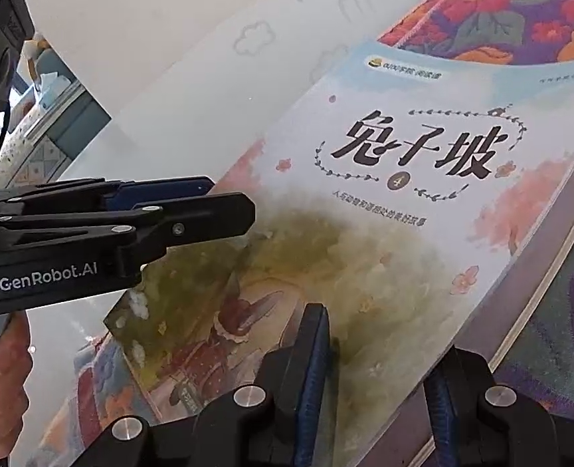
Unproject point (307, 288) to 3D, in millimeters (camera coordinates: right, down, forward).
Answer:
(7, 20, 150)

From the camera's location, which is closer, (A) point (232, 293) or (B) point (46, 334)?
(A) point (232, 293)

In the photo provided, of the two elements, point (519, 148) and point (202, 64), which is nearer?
point (519, 148)

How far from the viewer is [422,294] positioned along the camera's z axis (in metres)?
0.115

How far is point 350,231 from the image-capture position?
0.151m

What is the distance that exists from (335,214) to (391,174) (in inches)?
1.08

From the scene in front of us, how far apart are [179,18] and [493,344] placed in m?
1.450

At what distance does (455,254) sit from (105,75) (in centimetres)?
142.7

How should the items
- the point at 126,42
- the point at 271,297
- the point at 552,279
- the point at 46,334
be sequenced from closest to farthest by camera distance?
the point at 552,279, the point at 271,297, the point at 46,334, the point at 126,42

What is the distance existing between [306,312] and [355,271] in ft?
0.101

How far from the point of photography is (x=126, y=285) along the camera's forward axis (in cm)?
11.6

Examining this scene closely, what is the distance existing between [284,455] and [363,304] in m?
0.066

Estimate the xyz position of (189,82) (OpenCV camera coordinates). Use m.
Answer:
(-0.117, -0.169, 0.441)

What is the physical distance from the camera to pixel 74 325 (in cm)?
27.7

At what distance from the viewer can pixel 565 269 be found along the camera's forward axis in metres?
0.118

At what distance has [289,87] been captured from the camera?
30.6 centimetres

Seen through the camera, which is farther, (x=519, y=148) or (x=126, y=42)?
(x=126, y=42)

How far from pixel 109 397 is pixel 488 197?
0.211 m

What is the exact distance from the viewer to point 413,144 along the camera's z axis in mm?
159

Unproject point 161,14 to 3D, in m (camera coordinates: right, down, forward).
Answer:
(-0.464, -0.727, 1.217)

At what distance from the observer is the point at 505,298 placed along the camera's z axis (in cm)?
12.4

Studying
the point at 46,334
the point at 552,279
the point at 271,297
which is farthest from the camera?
the point at 46,334

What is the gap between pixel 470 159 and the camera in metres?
0.134
